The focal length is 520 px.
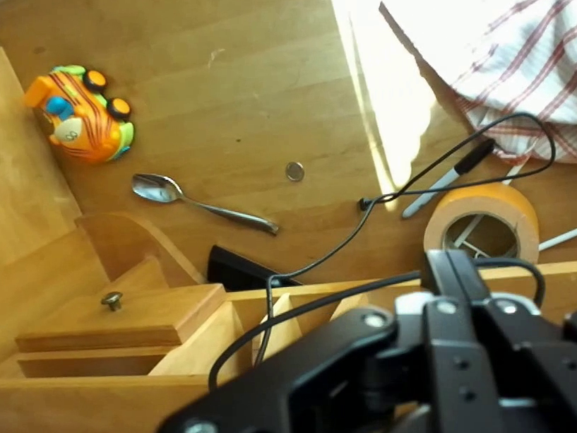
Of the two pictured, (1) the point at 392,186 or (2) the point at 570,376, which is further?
(1) the point at 392,186

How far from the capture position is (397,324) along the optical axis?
0.123 m

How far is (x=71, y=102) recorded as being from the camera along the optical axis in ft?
2.184

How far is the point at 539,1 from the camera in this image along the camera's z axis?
17.73 inches

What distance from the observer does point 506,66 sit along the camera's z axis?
0.481m

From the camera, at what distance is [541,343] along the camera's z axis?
9.8cm

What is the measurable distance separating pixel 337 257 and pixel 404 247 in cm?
9.0

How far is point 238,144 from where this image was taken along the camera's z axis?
25.77 inches

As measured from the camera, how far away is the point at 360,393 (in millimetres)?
121

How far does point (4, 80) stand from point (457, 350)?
0.778m

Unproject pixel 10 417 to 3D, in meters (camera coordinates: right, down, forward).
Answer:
(-0.179, 0.131, 0.358)

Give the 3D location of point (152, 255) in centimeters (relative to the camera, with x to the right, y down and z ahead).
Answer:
(-19.1, 5.6, 76.6)

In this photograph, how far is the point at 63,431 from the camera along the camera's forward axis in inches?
13.25

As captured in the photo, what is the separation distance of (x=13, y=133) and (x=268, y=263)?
375mm

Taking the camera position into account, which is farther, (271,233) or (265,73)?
(271,233)

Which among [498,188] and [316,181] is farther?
[316,181]

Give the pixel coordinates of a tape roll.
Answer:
(482,222)

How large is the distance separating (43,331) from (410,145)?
1.409 ft
